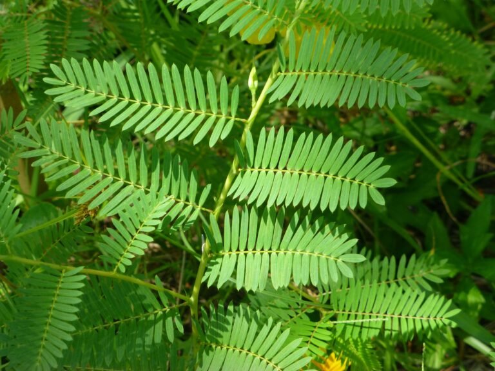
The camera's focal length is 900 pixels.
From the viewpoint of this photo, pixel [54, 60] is 33.7 cm away.
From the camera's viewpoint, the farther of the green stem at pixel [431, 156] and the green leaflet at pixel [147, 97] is the green stem.
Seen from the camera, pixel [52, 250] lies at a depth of 29.7 cm.
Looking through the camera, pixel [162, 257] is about 39.1 cm away.
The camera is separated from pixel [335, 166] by 27.8 cm.
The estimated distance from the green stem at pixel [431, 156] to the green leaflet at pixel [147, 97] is 16.5 cm.
